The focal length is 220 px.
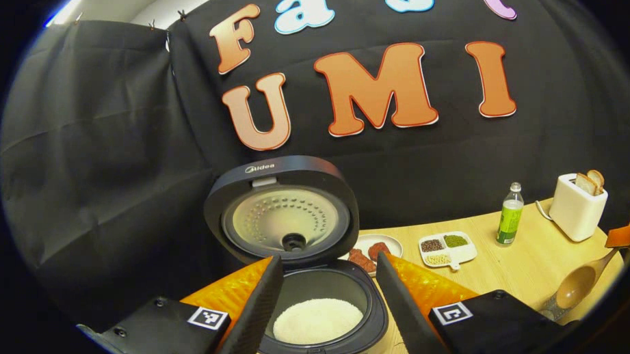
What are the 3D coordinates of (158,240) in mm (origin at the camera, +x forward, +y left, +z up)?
(637, 587, -278)

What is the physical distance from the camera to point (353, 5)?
1.710 feet

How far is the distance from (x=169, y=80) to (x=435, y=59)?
1.143 metres

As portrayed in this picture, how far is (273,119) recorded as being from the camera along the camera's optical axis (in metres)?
0.784

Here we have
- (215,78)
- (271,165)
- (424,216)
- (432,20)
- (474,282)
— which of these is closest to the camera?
(271,165)

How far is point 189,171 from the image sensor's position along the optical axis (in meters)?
0.864

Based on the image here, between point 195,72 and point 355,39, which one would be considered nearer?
point 355,39

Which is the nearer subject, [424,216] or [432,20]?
[432,20]

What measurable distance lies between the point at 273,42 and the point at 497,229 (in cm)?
108.2

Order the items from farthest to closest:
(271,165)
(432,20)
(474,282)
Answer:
(432,20)
(474,282)
(271,165)

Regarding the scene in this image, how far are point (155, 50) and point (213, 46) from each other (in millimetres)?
360

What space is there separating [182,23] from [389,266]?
55.17 inches

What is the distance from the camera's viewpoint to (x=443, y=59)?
1.616 ft

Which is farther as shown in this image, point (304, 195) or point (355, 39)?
point (355, 39)

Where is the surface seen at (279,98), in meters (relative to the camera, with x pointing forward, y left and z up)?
(0.741, 0.131, 0.325)

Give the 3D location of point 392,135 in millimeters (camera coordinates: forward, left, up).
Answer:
(650, -247, 147)

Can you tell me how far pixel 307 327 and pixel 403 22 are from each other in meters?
0.944

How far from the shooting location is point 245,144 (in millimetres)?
891

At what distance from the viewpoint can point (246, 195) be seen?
278mm

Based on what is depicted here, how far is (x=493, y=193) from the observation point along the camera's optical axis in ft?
1.860

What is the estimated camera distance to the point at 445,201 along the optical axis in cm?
65.4

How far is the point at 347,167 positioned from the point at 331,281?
1.527 feet

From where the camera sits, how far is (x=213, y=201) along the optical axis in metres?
0.272
